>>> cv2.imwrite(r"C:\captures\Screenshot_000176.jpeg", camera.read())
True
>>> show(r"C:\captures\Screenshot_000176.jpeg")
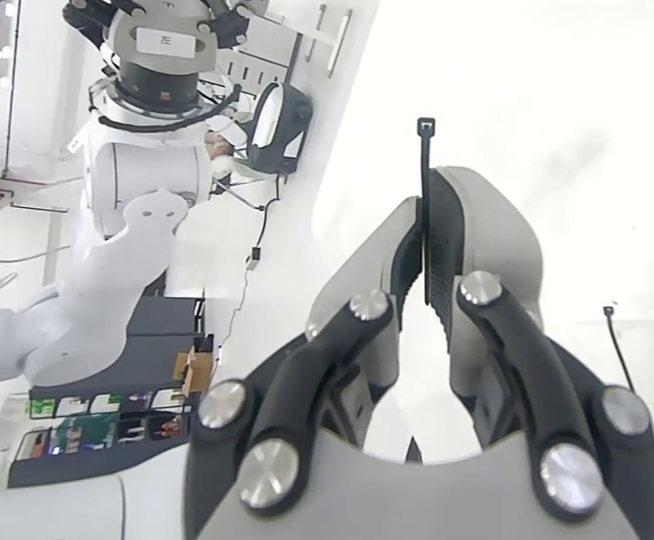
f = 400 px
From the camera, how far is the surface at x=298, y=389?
8 cm
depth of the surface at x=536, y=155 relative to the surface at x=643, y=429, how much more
21 cm
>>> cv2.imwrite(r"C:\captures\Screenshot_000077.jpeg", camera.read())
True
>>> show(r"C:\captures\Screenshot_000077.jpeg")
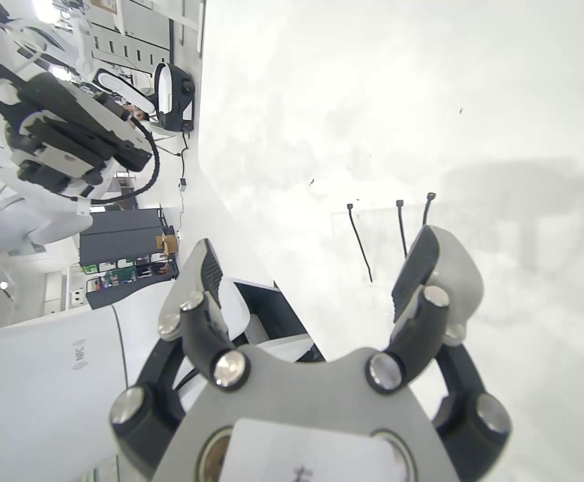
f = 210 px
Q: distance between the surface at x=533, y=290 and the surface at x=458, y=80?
15 cm
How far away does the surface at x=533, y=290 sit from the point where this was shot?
13 cm
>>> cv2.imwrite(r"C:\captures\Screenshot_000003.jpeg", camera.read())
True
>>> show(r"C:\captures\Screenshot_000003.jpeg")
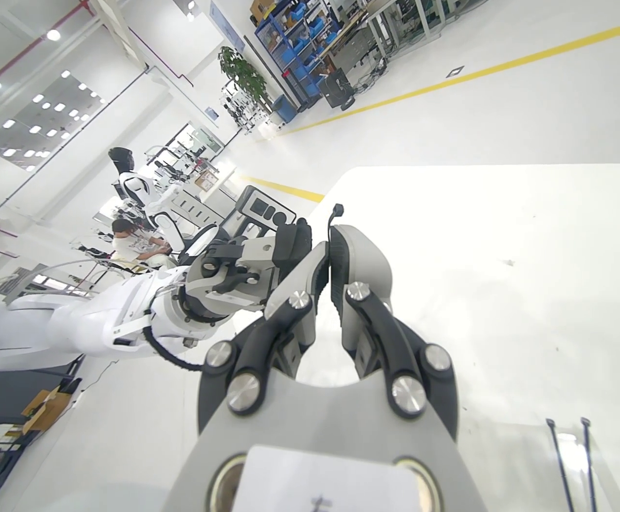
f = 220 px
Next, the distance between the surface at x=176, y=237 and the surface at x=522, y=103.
341 cm
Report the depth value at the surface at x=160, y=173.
488 cm
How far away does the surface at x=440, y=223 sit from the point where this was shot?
36 cm
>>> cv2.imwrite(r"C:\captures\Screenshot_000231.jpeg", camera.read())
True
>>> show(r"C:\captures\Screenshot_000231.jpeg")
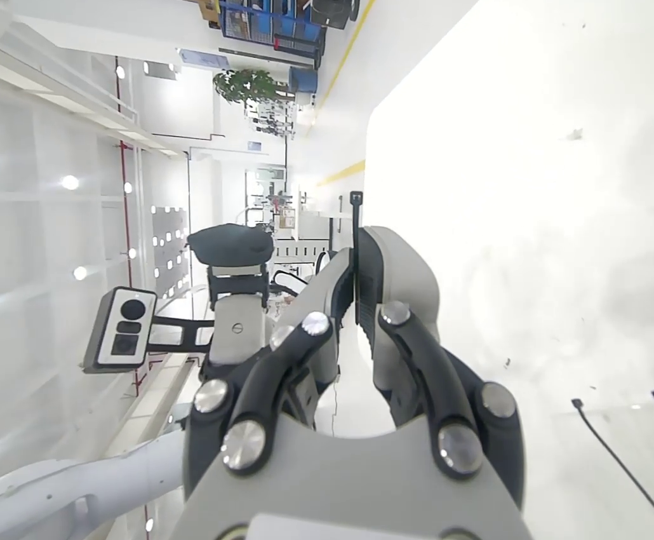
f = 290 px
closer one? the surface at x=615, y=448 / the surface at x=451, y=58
The surface at x=615, y=448
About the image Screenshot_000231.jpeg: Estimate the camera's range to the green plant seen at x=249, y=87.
479 cm
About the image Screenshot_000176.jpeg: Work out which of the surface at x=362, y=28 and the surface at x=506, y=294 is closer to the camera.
The surface at x=506, y=294
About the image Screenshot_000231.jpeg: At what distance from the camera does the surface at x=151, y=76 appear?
589 cm
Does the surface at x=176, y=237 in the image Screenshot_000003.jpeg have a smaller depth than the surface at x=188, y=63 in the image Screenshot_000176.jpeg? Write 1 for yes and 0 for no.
0
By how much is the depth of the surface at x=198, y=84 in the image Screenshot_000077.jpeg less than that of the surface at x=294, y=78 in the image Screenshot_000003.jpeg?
169 cm
